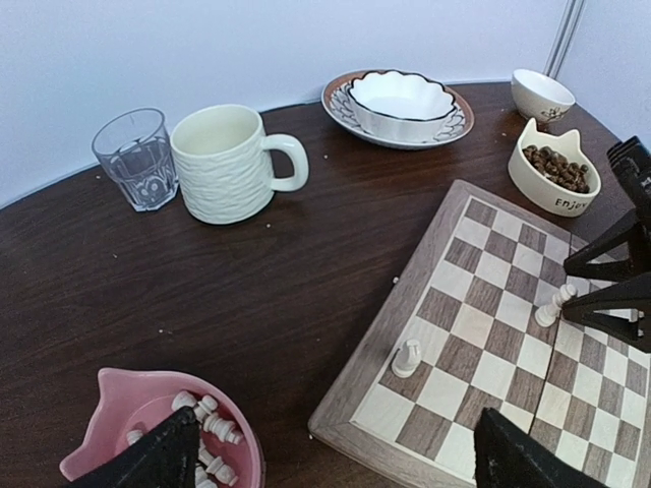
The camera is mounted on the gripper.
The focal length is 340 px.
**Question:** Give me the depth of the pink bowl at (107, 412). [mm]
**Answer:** approximately 186 mm

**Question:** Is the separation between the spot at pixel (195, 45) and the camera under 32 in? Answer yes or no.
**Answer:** yes

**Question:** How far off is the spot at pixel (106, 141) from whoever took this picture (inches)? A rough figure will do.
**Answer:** approximately 12 in

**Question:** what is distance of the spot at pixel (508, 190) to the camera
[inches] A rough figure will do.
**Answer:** approximately 15 in

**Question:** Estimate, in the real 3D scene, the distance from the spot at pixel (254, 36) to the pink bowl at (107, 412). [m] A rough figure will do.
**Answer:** approximately 0.46 m

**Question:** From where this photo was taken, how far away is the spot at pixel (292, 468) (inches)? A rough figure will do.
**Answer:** approximately 8 in

